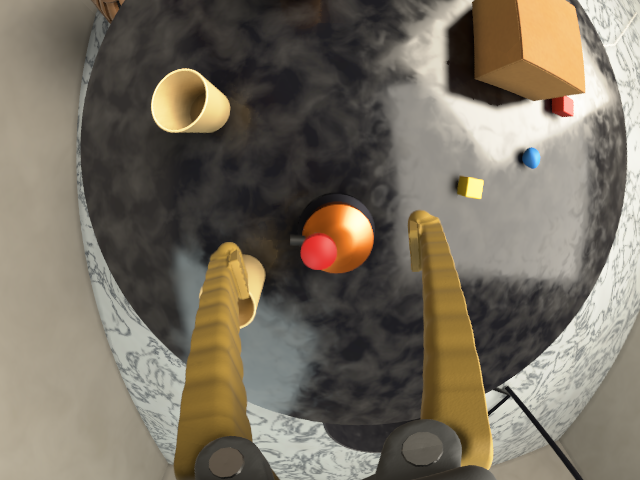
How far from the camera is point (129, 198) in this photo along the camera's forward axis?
1.163 ft

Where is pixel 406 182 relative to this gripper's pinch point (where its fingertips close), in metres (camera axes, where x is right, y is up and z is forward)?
(0.111, 0.083, 0.117)

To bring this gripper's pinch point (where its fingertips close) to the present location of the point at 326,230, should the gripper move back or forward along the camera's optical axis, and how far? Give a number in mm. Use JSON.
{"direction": "forward", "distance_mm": 73}

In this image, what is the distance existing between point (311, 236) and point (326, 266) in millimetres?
34

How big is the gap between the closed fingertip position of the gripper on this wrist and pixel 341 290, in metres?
0.177

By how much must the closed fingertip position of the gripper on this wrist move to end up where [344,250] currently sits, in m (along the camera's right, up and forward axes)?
(0.023, -0.005, 0.079)

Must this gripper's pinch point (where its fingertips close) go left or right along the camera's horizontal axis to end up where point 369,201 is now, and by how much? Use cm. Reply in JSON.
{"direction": "right", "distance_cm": 6.1}

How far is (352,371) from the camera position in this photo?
0.443 m

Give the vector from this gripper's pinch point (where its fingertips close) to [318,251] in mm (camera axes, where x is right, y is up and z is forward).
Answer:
(-6, -4, 33)

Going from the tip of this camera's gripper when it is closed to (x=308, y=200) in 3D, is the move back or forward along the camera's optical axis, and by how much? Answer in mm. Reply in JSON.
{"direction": "forward", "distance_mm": 124}

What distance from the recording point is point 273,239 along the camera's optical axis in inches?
14.70

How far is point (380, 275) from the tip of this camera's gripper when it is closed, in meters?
0.181

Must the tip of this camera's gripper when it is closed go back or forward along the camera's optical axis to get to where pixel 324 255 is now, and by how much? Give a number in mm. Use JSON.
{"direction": "forward", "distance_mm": 34}

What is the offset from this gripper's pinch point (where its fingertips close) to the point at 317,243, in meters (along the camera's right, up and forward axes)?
(-0.007, 0.004, 0.032)

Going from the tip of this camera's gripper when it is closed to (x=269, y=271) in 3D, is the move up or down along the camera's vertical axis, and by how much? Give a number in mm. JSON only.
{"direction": "down", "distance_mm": 38}

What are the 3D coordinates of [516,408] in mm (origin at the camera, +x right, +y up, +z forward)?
(1631, -1398, 1578)

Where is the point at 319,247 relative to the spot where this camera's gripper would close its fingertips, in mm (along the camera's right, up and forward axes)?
(-5, 0, 32)

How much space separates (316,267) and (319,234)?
3.3 cm

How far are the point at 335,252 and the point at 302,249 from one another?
3.3 cm

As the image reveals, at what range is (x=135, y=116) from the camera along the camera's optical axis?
12.53 inches
